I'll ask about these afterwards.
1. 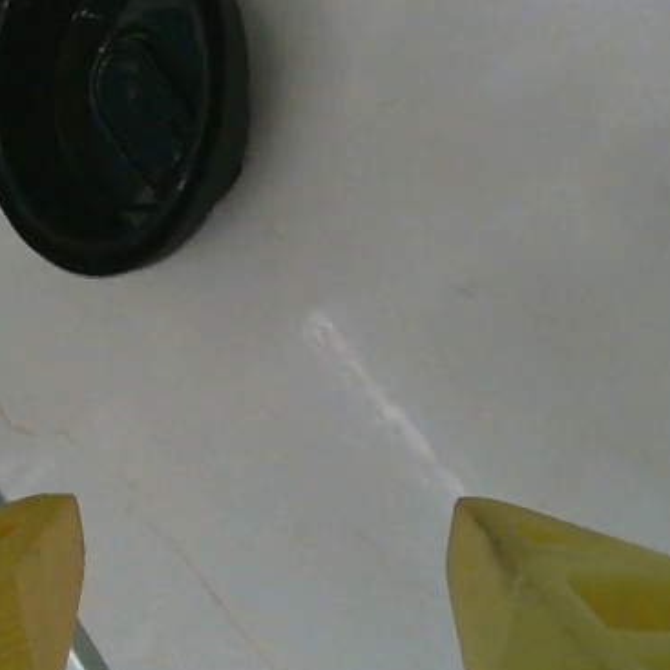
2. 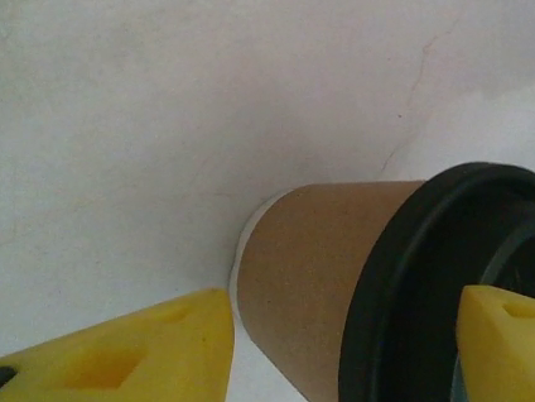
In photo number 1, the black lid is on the left.
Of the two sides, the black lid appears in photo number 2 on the right.
